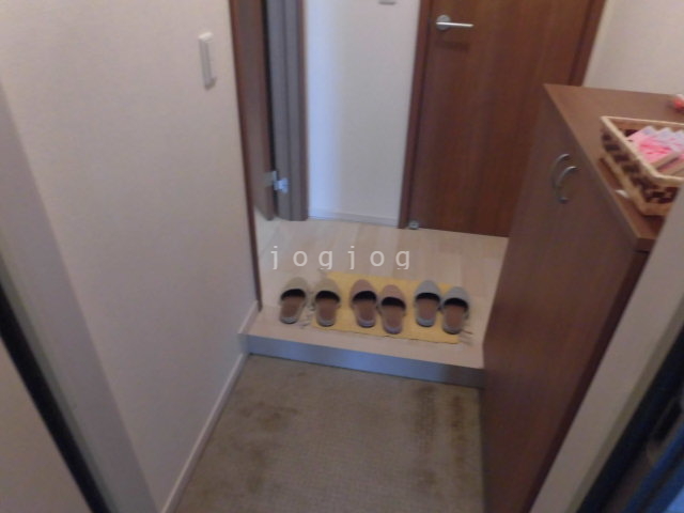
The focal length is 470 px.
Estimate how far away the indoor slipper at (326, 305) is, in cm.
195.8
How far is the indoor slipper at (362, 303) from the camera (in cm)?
195.5
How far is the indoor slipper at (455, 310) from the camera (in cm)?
192.5
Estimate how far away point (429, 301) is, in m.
1.93
